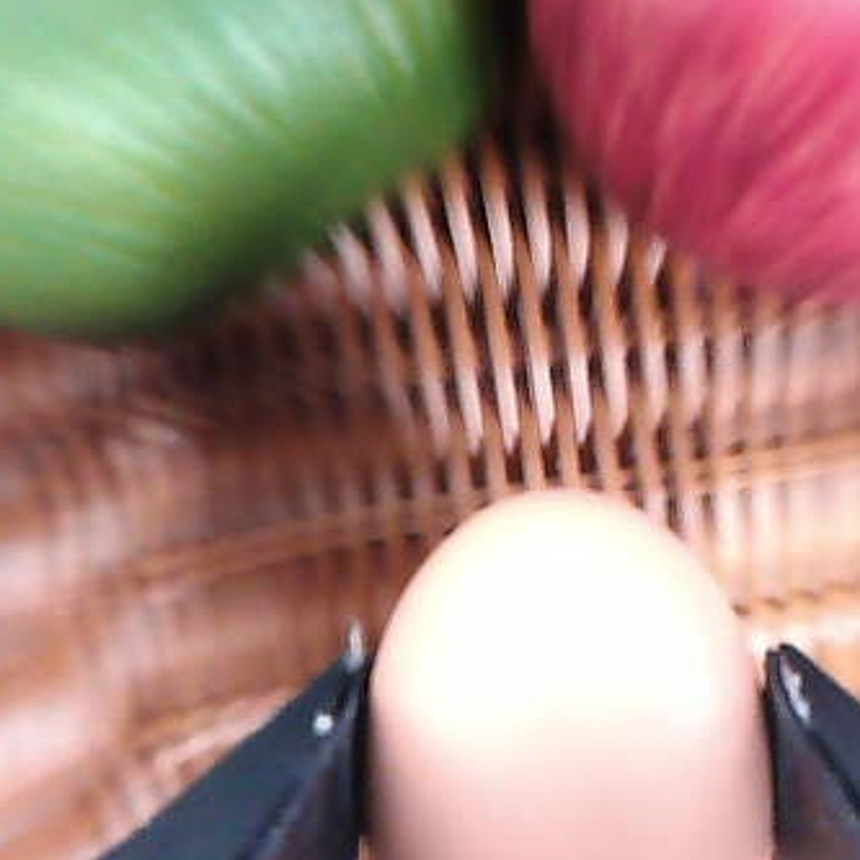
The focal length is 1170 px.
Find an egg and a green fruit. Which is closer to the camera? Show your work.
Egg: pixel (572, 814), depth ≈ 10.6 cm
Green fruit: pixel (83, 187), depth ≈ 12.9 cm
Comparison: 10.6 < 12.9
Closer: egg
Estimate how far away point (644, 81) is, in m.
0.120
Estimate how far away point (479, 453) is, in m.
0.183
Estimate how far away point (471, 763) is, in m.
0.109
